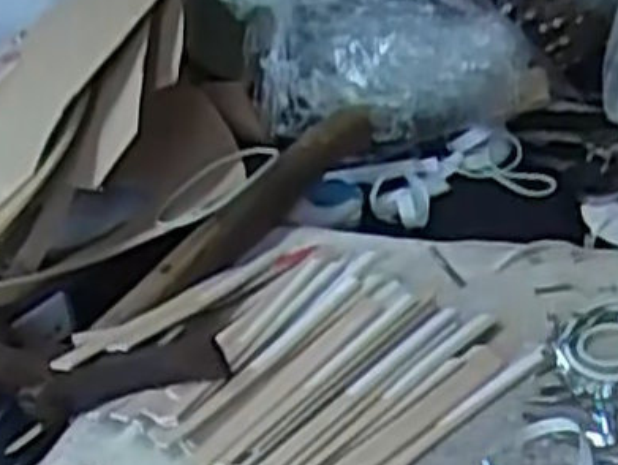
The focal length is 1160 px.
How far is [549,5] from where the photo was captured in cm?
66.5

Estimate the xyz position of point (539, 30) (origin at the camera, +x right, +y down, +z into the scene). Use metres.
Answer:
(0.138, -0.120, 0.683)

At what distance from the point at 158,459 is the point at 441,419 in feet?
0.337

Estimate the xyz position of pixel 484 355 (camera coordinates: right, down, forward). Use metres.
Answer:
(0.068, 0.048, 0.447)

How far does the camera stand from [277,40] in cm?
64.3

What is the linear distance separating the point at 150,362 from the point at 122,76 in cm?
18.7

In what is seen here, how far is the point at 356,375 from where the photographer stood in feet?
1.428

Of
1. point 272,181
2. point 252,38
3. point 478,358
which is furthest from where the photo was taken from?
point 252,38

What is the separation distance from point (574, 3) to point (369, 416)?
353 mm

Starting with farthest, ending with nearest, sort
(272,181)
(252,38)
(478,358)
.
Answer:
(252,38) > (272,181) > (478,358)

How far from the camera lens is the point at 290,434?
41.3 cm

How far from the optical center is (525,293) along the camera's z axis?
48.4 cm

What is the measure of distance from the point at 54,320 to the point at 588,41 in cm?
37.4

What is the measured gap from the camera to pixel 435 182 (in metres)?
0.616

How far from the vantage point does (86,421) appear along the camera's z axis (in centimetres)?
44.0

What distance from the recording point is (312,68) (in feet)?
2.041

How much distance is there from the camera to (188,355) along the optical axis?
17.10 inches

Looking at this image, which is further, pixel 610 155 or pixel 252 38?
pixel 252 38

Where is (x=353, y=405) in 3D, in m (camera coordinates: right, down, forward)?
(0.016, 0.063, 0.425)

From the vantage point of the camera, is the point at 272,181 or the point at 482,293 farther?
the point at 272,181

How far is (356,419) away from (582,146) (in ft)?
0.850

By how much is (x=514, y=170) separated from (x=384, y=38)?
105mm

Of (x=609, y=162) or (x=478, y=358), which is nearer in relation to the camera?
(x=478, y=358)
